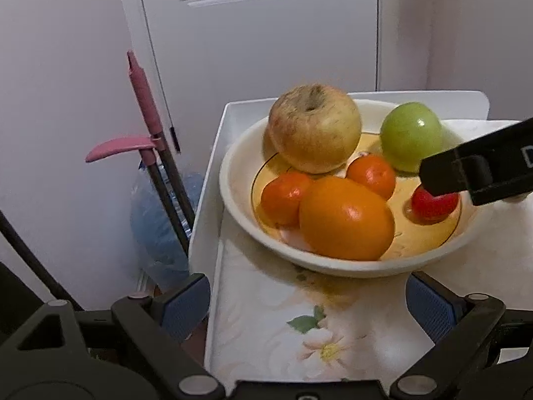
Operator: Would you say the orange at (344, 221) is wider than 37 mm? Write 1 for yes and 0 for no.
Robot: 1
Operator: Which one is closer up, the orange at (344, 221) or the green apple?
Robot: orange
Operator: Who's farther from the camera here, the red fruit at (427, 207) or the white bowl?
Robot: white bowl
